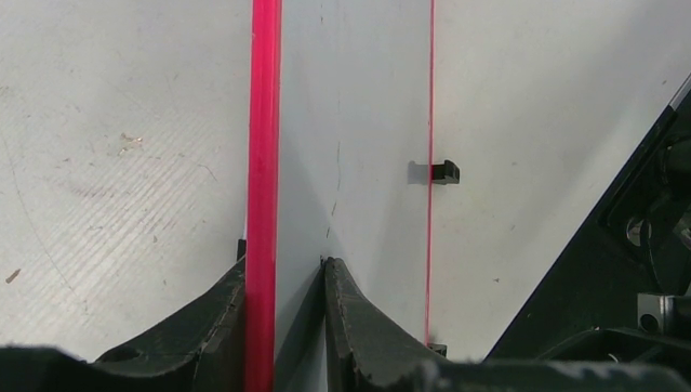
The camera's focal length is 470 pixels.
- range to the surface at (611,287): 46.7 centimetres
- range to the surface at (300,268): 12.4 centimetres
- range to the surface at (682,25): 50.2 centimetres
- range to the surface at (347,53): 17.2 centimetres
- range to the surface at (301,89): 12.8 centimetres
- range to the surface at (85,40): 32.8 centimetres
